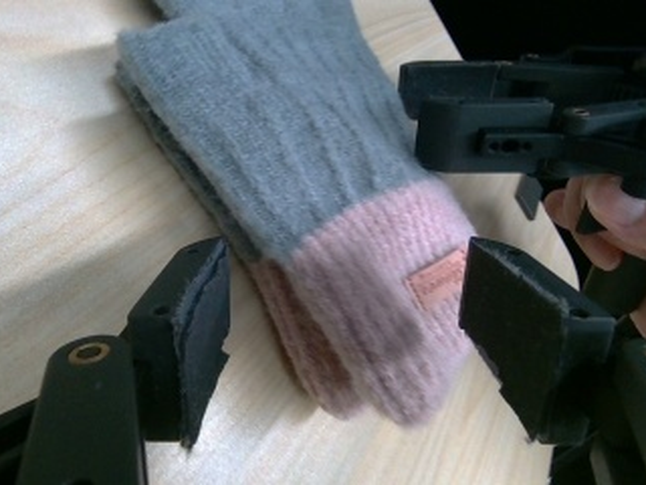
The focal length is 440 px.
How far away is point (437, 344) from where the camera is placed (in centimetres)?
12.0

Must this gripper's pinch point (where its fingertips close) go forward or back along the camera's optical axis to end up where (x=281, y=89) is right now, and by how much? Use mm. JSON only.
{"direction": "forward", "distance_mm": 27}

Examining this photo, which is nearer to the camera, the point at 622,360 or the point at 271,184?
the point at 622,360

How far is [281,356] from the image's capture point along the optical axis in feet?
0.424

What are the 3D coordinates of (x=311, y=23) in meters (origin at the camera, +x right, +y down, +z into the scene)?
(-0.004, -0.086, 0.171)

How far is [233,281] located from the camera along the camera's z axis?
4.93 inches

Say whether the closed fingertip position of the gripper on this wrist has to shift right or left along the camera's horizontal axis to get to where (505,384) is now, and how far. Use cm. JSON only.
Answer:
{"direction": "right", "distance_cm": 2.9}

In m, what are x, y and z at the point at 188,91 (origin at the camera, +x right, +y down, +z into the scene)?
(-0.038, -0.043, 0.123)

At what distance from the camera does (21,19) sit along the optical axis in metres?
0.105

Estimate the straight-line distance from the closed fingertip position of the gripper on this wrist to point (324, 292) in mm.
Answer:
9

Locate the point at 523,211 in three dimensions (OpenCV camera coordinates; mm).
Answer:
(133, -21, 295)

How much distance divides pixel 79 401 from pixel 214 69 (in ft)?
0.344

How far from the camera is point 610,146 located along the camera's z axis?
0.436ft

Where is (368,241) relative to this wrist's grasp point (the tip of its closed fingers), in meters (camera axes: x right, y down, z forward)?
(0.007, -0.008, 0.011)

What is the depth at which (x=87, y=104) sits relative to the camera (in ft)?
0.365

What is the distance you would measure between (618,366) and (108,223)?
10.7cm

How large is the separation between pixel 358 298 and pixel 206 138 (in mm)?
61

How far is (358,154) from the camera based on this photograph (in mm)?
140

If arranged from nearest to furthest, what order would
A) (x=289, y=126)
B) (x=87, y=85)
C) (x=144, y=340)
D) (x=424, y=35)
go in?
(x=144, y=340)
(x=87, y=85)
(x=289, y=126)
(x=424, y=35)

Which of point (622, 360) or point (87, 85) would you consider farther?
point (87, 85)

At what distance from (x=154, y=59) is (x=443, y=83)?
0.386ft

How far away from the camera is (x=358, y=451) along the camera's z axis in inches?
5.48

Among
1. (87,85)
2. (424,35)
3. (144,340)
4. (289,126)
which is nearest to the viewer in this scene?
(144,340)

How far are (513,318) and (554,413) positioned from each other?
0.017 m

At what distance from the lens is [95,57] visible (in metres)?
0.116
